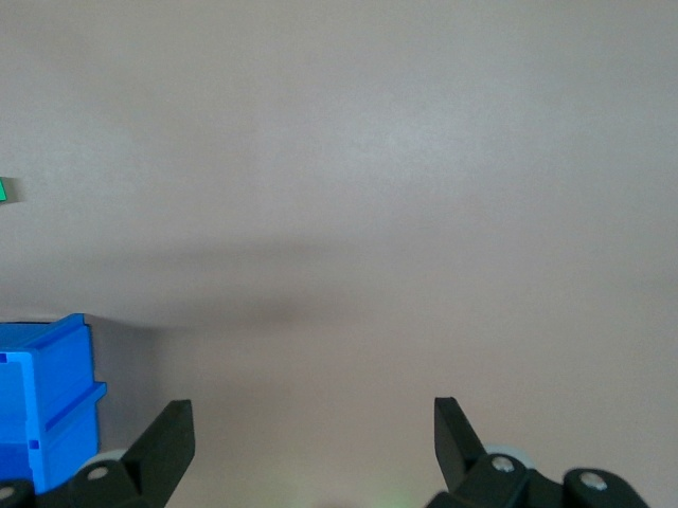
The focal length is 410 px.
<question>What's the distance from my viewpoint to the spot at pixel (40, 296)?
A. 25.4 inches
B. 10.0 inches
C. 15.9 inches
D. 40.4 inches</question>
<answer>A. 25.4 inches</answer>
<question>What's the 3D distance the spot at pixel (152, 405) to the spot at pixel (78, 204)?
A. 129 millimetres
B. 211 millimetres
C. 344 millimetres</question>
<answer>C. 344 millimetres</answer>
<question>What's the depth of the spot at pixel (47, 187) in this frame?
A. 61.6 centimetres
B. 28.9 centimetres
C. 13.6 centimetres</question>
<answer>A. 61.6 centimetres</answer>
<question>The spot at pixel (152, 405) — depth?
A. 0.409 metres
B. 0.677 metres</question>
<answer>B. 0.677 metres</answer>
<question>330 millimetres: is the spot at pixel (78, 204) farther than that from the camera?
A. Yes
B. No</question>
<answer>A. Yes</answer>
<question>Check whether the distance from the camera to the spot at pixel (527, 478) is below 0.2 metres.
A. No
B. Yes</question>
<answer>B. Yes</answer>
